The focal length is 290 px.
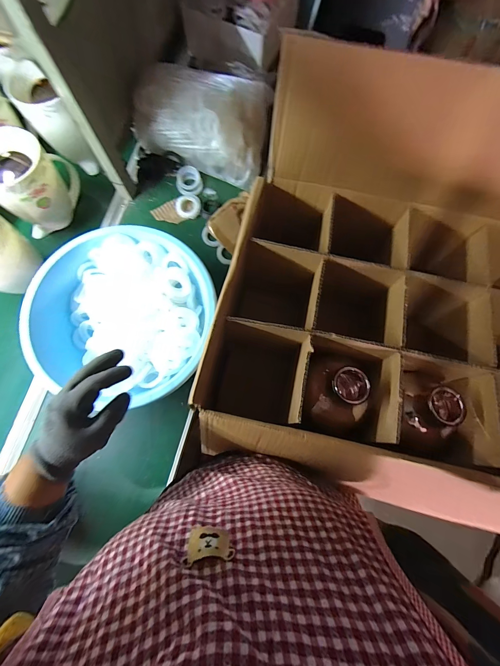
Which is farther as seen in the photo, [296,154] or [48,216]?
[48,216]

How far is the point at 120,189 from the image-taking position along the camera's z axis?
75.6 cm

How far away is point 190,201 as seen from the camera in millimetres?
770

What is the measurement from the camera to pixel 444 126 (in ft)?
1.263

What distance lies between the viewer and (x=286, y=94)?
370mm

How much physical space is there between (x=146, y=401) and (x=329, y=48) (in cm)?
57.7

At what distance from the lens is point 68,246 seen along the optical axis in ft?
1.966

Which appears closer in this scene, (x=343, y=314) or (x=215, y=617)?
(x=215, y=617)

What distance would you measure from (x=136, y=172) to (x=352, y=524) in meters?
0.913

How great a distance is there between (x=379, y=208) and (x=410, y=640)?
0.554 m

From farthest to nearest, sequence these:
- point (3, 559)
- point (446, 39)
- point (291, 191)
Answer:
point (446, 39) → point (291, 191) → point (3, 559)

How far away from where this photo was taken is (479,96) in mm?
348

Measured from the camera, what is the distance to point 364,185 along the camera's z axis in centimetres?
48.8

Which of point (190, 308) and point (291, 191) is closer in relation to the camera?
point (291, 191)

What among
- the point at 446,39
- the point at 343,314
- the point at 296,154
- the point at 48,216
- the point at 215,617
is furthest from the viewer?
the point at 446,39

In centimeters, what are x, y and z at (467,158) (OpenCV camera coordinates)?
(30.5, -24.6, 41.0)

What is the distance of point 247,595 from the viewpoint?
215mm

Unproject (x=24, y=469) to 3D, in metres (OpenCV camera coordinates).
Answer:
(-0.250, 0.152, 0.323)

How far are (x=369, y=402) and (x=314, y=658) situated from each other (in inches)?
13.16

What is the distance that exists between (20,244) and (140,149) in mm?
416

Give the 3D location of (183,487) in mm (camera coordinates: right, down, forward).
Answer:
(-95, 220, 414)

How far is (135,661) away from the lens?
18.8 cm

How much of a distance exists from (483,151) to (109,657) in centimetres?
65.3
